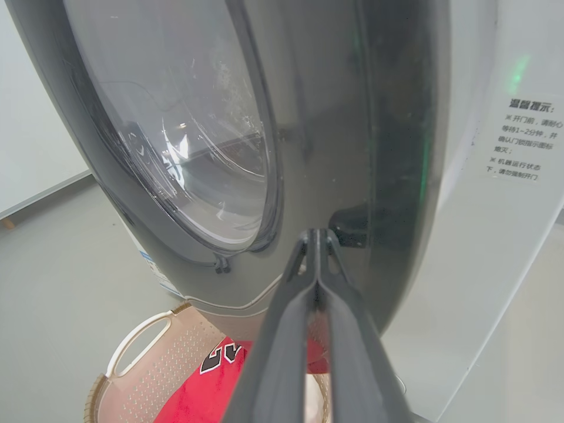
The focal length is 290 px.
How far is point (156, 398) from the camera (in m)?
0.416
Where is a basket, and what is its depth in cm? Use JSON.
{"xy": [132, 391], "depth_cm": 38.4}
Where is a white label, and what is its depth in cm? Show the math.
Position in the image: (521, 138)
Opposite edges: (517, 180), (527, 94)
Size in the image = sqrt((527 - 517)^2 + (180 - 94)^2) = 87 px
Physical size: about 4.9 cm
Distance = focal length * physical size / size in the image = 290 * 4.9 / 87 = 16.3 cm
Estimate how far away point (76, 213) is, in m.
0.985
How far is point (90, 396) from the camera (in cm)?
33.0
